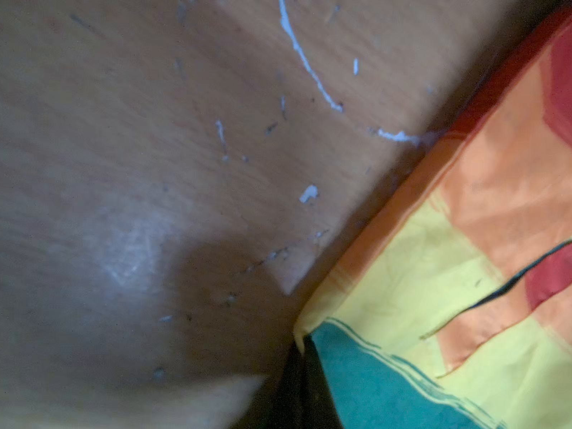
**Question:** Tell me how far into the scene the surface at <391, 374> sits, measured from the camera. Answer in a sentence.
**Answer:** The surface at <391, 374> sits about 10.0 cm away.

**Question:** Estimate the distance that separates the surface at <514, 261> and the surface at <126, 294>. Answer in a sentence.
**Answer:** The distance is about 14.9 cm.

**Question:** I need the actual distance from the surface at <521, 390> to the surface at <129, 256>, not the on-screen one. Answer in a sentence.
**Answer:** My estimate is 20.2 cm.

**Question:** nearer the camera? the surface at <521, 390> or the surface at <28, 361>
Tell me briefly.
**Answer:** The surface at <28, 361>, I think.

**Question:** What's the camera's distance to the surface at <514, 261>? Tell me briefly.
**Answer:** About 10.1 cm from the camera.

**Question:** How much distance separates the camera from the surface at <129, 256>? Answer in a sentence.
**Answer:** Its depth is about 7.1 cm.

